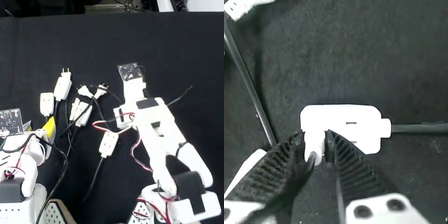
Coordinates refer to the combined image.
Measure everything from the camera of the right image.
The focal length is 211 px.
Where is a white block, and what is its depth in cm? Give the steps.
Pixel: (346, 126)
Endpoints: (305, 107), (389, 136)
Apparent span = √((389 - 305)² + (136 - 107)²) = 89 px
Real span ≈ 5.6 cm
Distance = focal length · real span / apparent span = 211 · 5.6 / 89 = 13.3 cm
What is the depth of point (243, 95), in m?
0.140
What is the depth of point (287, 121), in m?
0.143
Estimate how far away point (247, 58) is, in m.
0.135
